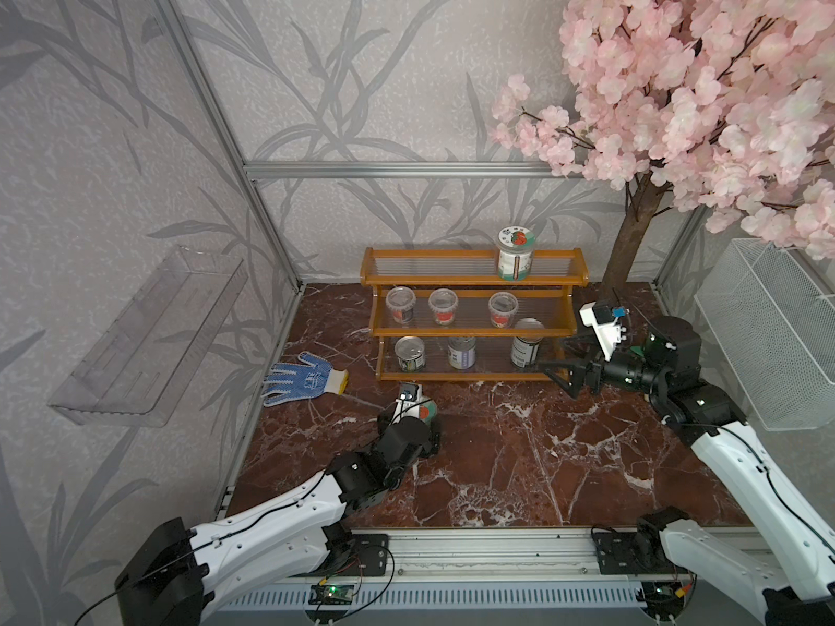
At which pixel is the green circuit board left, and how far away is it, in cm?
(320, 594), 71.0 cm
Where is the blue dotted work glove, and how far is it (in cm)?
(287, 383), 99.3 cm
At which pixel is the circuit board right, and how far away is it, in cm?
(661, 597), 74.7 cm
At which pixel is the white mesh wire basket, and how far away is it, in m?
(796, 353), 0.630 m
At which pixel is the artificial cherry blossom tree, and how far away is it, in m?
(815, 123), 0.596 m
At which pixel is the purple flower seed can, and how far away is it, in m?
(462, 352), 0.957 m
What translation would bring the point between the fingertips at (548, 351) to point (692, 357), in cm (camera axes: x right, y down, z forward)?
16.3, -0.8, -15.6
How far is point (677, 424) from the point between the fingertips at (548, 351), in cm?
23.2
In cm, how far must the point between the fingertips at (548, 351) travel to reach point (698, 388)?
23.2
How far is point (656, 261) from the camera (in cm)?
121.7
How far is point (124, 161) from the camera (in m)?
0.650
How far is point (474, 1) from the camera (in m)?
0.727
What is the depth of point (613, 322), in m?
0.598
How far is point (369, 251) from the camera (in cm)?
87.0
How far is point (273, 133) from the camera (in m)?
0.909
